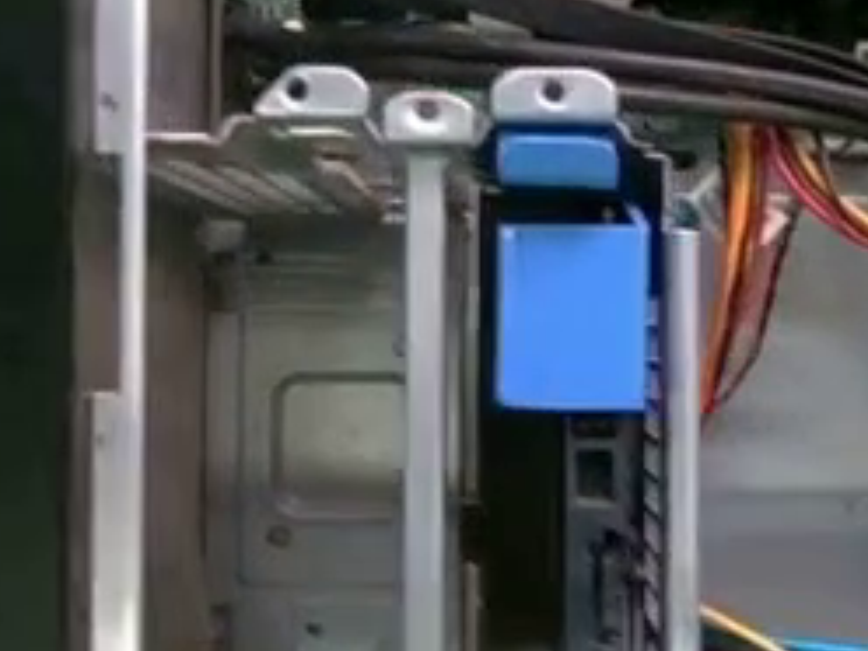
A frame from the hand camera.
- Does a leftward nudge carry the blue plastic latch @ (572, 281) away from the centre or toward the centre of the image?
= toward the centre
- Which side of centre, left or right, is the only one the blue plastic latch is absent from?
= left
